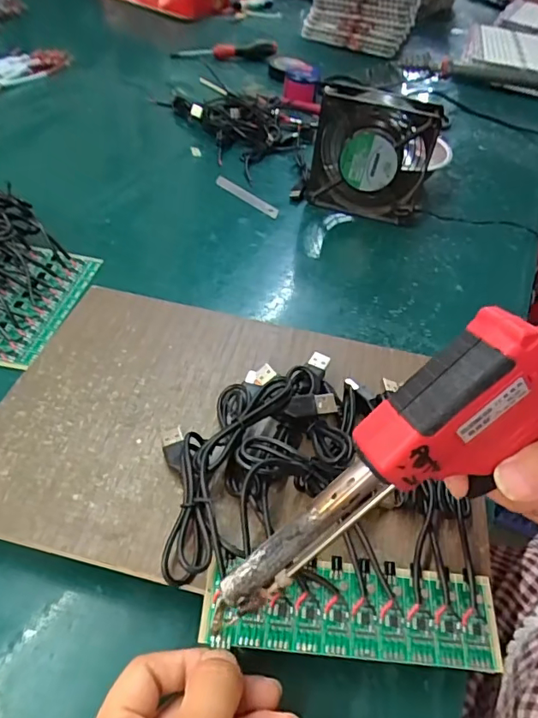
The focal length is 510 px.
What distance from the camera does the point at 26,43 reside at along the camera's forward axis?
3.220 feet

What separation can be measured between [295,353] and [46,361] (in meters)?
0.171

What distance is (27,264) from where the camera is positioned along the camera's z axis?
442mm

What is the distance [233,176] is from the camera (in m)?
0.598

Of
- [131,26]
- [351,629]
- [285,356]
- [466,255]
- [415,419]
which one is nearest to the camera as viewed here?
[415,419]

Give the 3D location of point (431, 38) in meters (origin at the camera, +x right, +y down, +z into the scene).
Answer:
(0.349, -0.689, 1.092)

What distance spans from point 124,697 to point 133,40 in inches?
44.97

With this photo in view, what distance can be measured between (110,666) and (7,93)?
717 millimetres

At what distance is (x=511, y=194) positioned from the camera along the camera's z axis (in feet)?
2.112

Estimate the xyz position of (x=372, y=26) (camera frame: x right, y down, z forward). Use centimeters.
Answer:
(17.7, -57.2, 87.2)

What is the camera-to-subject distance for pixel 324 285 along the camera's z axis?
1.584 ft

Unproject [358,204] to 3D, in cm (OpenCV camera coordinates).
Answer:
(10.1, -17.4, 57.1)

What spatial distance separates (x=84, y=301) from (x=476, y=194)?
1.680ft

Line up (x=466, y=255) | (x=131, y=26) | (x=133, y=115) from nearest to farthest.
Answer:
(x=466, y=255) < (x=133, y=115) < (x=131, y=26)

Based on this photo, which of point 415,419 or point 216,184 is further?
point 216,184

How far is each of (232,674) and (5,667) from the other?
0.120m

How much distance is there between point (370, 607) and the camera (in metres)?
0.249

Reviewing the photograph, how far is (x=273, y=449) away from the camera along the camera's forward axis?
11.31 inches

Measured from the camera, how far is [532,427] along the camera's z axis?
0.216 m

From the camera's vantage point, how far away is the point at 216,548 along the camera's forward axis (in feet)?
0.828

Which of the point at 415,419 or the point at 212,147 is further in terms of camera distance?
the point at 212,147

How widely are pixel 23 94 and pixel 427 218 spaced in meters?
0.563

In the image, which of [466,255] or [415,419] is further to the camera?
[466,255]
